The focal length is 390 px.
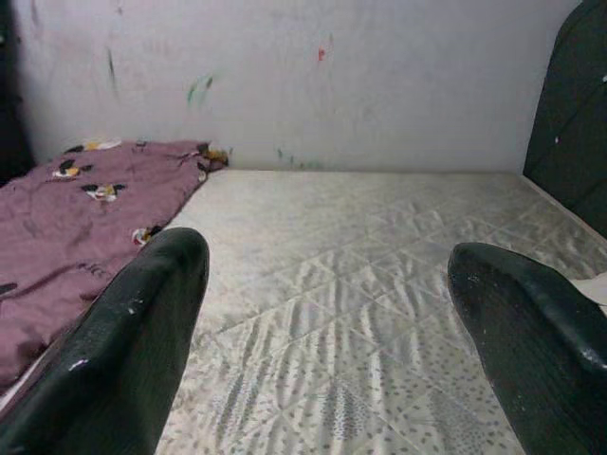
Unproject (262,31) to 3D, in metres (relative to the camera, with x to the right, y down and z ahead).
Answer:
(-0.154, -0.625, 1.227)

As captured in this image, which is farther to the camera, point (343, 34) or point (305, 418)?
point (343, 34)

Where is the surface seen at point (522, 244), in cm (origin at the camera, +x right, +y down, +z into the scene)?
(50.3, 4.2, 91.2)

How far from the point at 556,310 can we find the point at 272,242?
87.6 centimetres

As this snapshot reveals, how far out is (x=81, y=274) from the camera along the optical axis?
2.570 ft

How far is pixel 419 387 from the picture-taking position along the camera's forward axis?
0.55 m

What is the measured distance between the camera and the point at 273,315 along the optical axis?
2.273 feet

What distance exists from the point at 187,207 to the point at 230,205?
0.414ft

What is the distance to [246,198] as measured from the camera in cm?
117.0

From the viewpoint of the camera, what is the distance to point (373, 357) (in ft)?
1.98

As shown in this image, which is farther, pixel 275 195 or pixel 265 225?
pixel 275 195

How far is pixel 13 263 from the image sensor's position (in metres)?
0.84

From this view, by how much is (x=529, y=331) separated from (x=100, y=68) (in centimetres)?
157.5

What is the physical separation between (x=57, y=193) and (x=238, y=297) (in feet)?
2.53

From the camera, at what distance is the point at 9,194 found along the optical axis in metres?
1.14

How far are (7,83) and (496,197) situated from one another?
1.71m

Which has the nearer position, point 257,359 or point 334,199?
point 257,359

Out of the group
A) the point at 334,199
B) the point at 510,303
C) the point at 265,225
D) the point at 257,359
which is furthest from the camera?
the point at 334,199

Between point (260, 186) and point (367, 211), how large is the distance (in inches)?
14.95

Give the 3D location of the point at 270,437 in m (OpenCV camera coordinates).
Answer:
(-0.050, 0.268, 0.484)

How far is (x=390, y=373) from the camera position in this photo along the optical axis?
0.57 m

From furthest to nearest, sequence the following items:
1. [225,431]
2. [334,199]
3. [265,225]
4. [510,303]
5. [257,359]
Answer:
[334,199] → [265,225] → [257,359] → [225,431] → [510,303]

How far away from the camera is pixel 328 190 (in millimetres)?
1228
